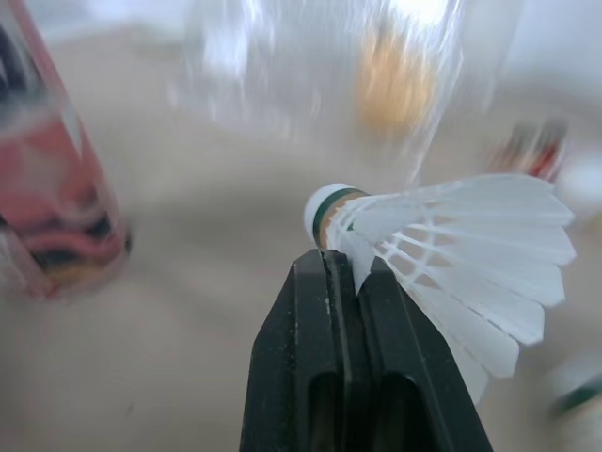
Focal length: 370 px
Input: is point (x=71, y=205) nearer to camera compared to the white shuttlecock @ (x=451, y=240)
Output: no
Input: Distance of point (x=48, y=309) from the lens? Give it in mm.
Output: 200 millimeters
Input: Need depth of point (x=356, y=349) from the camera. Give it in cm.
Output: 6.2 centimeters
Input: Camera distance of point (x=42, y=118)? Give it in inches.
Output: 6.3 inches
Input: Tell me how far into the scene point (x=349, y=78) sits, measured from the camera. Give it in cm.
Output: 34.2 centimeters
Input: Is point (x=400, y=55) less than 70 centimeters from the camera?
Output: yes
